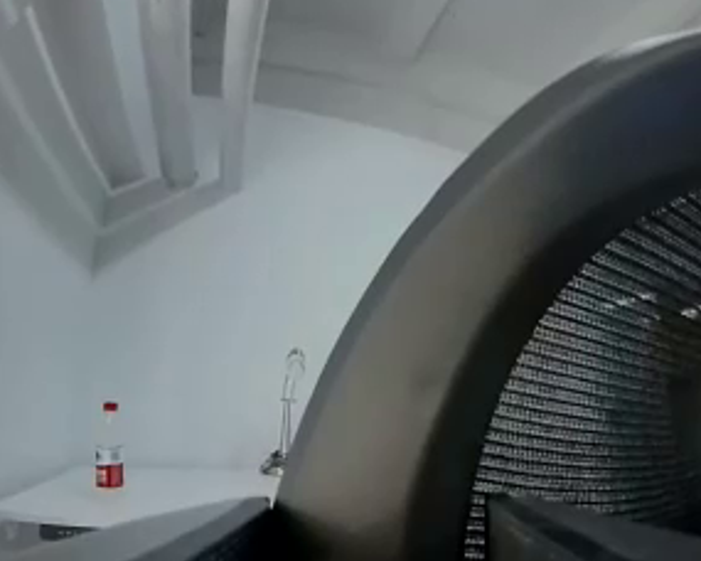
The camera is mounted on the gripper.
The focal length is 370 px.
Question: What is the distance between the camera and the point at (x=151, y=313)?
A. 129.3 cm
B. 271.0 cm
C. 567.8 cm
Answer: A

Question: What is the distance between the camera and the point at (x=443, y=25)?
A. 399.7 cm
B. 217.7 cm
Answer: B

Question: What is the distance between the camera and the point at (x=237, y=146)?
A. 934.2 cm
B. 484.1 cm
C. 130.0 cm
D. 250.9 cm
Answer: C

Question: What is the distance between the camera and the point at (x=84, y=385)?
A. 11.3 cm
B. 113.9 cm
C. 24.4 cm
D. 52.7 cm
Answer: B

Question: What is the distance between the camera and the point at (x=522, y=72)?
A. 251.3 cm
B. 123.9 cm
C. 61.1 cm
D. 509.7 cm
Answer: A

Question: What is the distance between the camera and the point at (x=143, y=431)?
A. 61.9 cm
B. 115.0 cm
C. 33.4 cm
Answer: B

